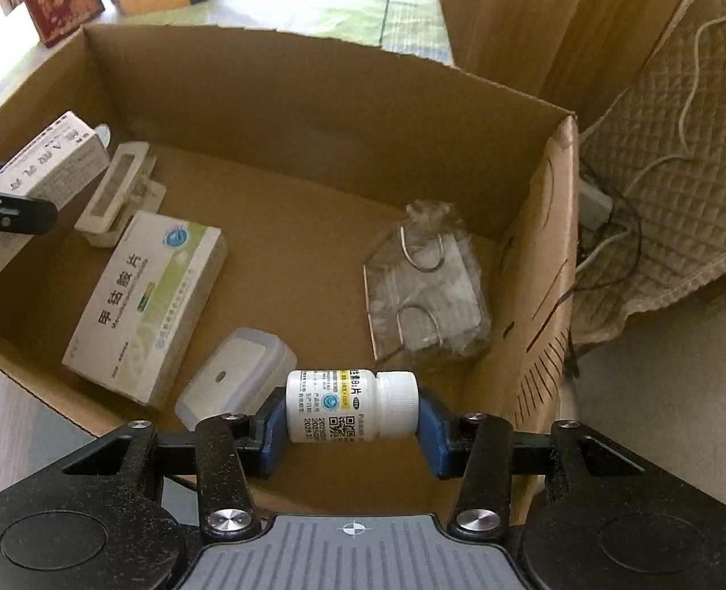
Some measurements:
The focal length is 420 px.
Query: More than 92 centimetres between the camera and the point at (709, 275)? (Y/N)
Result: N
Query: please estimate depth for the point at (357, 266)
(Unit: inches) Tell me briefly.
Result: The point at (357, 266) sits 11.2 inches from the camera.
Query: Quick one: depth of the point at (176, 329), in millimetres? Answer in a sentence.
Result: Seen from the camera, the point at (176, 329) lies at a depth of 231 millimetres.
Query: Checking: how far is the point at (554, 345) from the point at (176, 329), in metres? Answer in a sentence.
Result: The segment joining the point at (554, 345) and the point at (176, 329) has a length of 0.199 metres.
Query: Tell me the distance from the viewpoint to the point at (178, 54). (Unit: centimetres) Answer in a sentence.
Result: Measured from the camera, the point at (178, 54) is 22.3 centimetres away.
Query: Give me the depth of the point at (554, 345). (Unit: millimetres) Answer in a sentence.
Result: From the viewpoint of this photo, the point at (554, 345) is 131 millimetres away.
